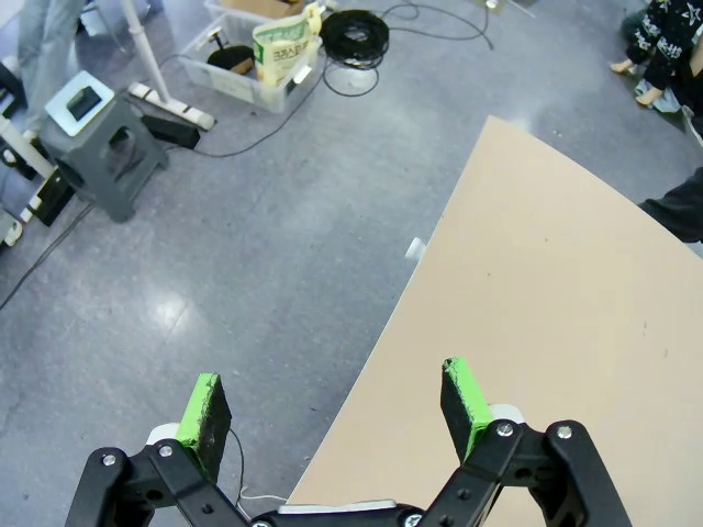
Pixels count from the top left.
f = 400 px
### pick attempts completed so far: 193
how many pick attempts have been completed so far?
193 pick attempts have been completed so far.

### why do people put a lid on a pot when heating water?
the lid traps heat and steam, so the water boils sooner.

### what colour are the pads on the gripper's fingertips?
bright green and black

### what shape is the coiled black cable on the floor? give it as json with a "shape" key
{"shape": "round"}

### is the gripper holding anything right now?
no, its jaws are open and there's nothing between them.

### Depth reading at the grey step stool near x=104, y=136?
1.17 m

